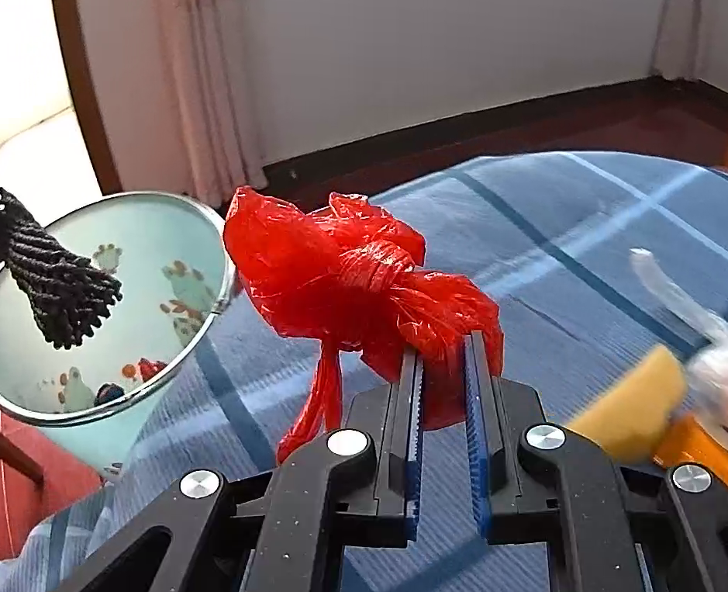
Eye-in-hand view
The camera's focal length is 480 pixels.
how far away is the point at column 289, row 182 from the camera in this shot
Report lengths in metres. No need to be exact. about 1.42 metres
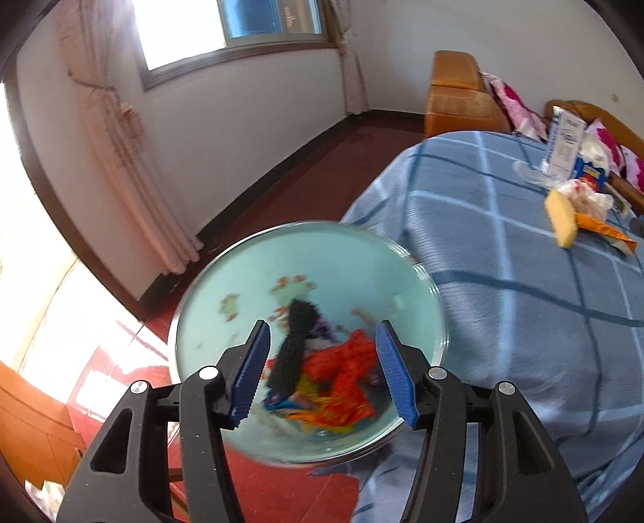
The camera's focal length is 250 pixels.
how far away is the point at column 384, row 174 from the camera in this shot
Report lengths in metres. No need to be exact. about 0.39 metres
